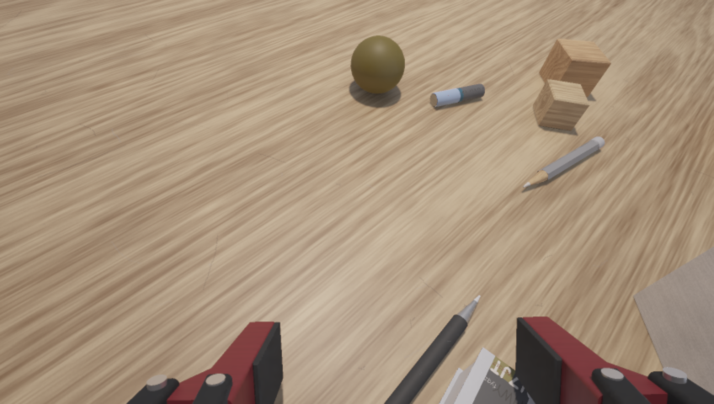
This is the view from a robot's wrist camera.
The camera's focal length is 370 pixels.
<question>camera to the cube at (560,104) longer than camera to the pen at (432,357)? (Y/N)</question>
<answer>Y</answer>
<question>Find the distance between the pen at (432,357) and the battery at (457,95). Answer in a sentence.</question>
<answer>It's about 0.193 m.</answer>
<question>Which has the lower depth value, pixel (224,287) or the pencil at (566,161)? Tell me briefly.</question>
<answer>pixel (224,287)</answer>
<question>Is the battery at (457,95) nearer to the point the photo was taken from than pixel (226,134)? (Y/N)</question>
<answer>N</answer>
<question>Depth-wise, which is further back, pixel (636,121) or the ball at (377,64)? Answer in a sentence.</question>
<answer>Pixel (636,121) is further.</answer>
<question>Would you say pixel (575,116) lies more than 0.2 m from where the camera is? (Y/N)</question>
<answer>Y</answer>
